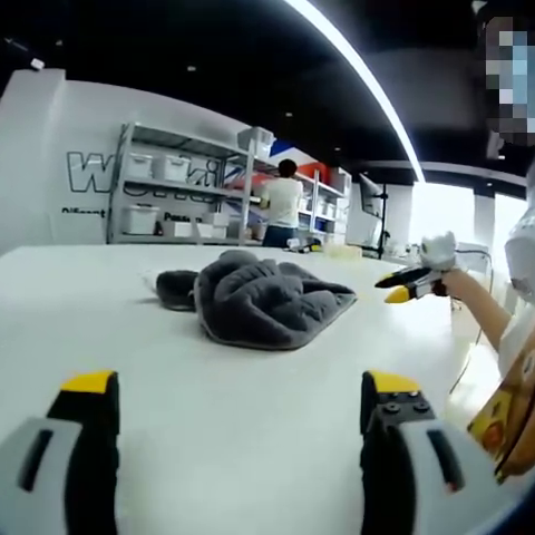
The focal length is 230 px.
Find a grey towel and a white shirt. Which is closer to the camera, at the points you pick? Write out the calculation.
Grey towel: at (258, 303), depth: about 26.7 cm
White shirt: at (282, 192), depth: about 251.6 cm
Comparison: 26.7 < 251.6
Closer to the camera: grey towel
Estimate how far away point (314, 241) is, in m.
1.677
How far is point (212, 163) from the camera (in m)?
3.156
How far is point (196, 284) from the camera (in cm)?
28.6
